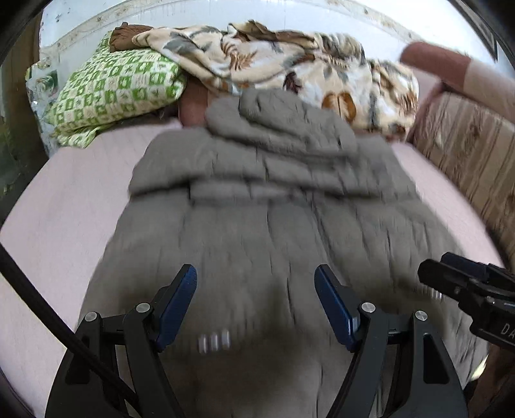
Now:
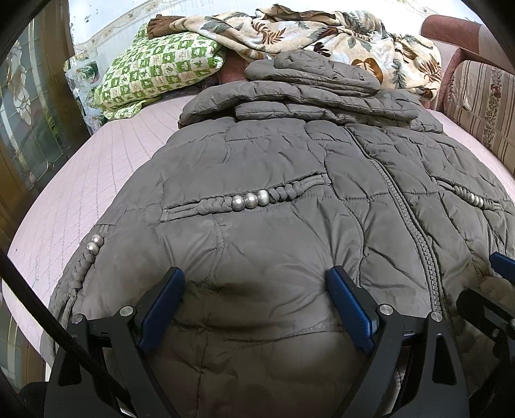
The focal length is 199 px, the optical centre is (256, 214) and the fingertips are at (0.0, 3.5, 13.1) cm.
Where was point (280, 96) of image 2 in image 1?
[242, 177]
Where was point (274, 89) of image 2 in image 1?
[235, 169]
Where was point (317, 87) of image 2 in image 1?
[286, 158]
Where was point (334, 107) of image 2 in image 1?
[303, 187]
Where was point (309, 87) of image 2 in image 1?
[276, 160]
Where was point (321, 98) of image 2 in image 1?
[288, 179]
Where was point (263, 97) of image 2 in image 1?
[222, 176]
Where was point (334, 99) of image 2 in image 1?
[304, 178]
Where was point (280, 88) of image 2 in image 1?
[243, 167]
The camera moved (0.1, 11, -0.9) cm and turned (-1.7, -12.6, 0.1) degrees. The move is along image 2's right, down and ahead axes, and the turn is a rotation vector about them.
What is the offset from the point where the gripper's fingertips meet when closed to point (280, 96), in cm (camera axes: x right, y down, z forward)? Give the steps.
Same point in image 1: (242, 177)
Lens distortion: too large to triangulate
Estimated depth ≈ 23.3 cm
Right of the camera ≈ 3.3 cm
Down from the camera ≈ -16.0 cm
From the fingertips = (right, down, depth) − fingertips = (3.3, -16.0, 23.3) − (0.0, 3.5, 13.1) = (3.3, -19.5, 10.2) cm
Between the fingers? no
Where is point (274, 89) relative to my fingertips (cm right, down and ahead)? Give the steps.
Same point in image 1: (235, 169)
Lens distortion: too large to triangulate
Estimated depth ≈ 23.4 cm
Right of the camera ≈ 2.5 cm
Down from the camera ≈ -17.2 cm
From the fingertips = (right, down, depth) − fingertips = (2.5, -17.2, 23.4) − (0.0, 3.5, 13.1) = (2.5, -20.7, 10.3) cm
Between the fingers? no
